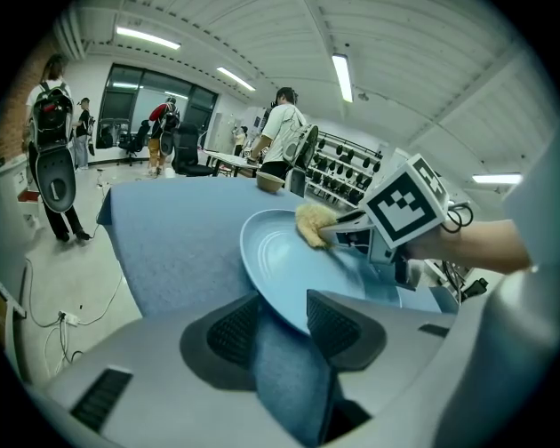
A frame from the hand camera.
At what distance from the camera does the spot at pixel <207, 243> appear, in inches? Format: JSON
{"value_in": 6.6}
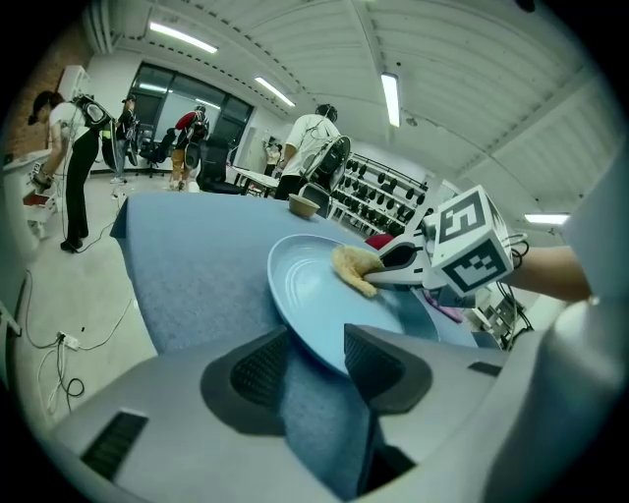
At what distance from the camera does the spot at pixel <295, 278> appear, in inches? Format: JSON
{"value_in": 7.2}
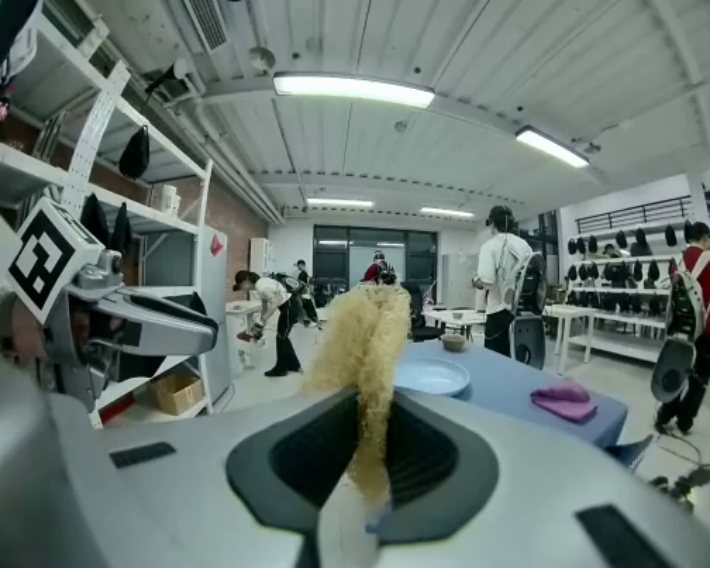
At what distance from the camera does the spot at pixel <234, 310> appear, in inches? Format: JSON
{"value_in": 90.7}
